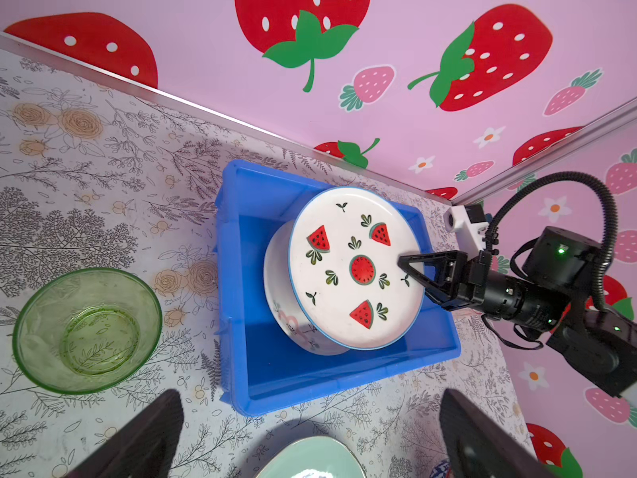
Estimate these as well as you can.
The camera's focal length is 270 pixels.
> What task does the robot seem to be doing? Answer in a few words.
Moving plates into or out of a bin
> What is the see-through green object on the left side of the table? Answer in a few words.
A green glass bowl
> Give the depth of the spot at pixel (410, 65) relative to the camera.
44.8 cm
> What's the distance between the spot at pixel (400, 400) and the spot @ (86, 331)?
44.3 cm
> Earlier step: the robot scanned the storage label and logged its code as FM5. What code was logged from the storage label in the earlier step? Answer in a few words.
FM5
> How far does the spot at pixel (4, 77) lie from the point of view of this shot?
29.1 cm
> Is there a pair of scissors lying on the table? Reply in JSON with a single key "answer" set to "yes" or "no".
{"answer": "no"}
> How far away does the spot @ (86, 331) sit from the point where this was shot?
25.2 cm
